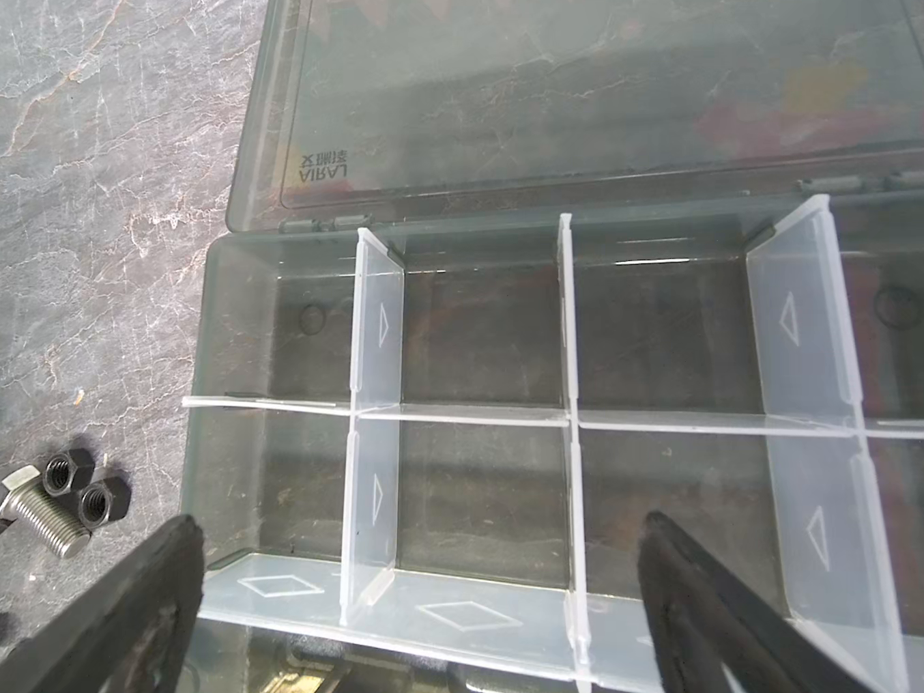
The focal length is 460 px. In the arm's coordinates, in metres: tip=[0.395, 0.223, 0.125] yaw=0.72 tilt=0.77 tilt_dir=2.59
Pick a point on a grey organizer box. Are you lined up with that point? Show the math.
Grey organizer box: at (210, 333)
Spot straight below the gripper: (485, 481)
Gap right in the picture ≈ -0.108 m
Gap up in the picture ≈ 0.057 m
Picture right, in the arm's axes = (cos(yaw), sin(yaw)) = (cos(0.72), sin(0.72)) = (0.752, 0.659)
Picture up, in the arm's axes = (-sin(yaw), cos(yaw)) = (-0.659, 0.752)
Move = gap right × picture right + gap up × picture up = -0.108 × (0.752, 0.659) + 0.057 × (-0.659, 0.752) = (-0.119, -0.028) m
New position = tip + move = (0.395, 0.223) + (-0.119, -0.028) = (0.276, 0.195) m
Length of the move = √((-0.119)² + (-0.028)²) = 0.122 m
Lined up (within 0.02 m)? 0.122 ≥ 0.02, so no
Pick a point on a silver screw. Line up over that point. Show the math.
Silver screw: at (49, 517)
Spot straight below the gripper: (485, 481)
Gap right in the picture ≈ -0.225 m
Gap up in the picture ≈ -0.021 m
Picture right, in the arm's axes = (cos(yaw), sin(yaw)) = (cos(0.72), sin(0.72)) = (0.752, 0.659)
Picture up, in the arm's axes = (-sin(yaw), cos(yaw)) = (-0.659, 0.752)
Move = gap right × picture right + gap up × picture up = -0.225 × (0.752, 0.659) + (-0.021) × (-0.659, 0.752) = (-0.155, -0.164) m
New position = tip + move = (0.395, 0.223) + (-0.155, -0.164) = (0.240, 0.059) m
Length of the move = √((-0.155)² + (-0.164)²) = 0.226 m
Lined up before moving (within 0.02 m)? 0.226 ≥ 0.02, so no
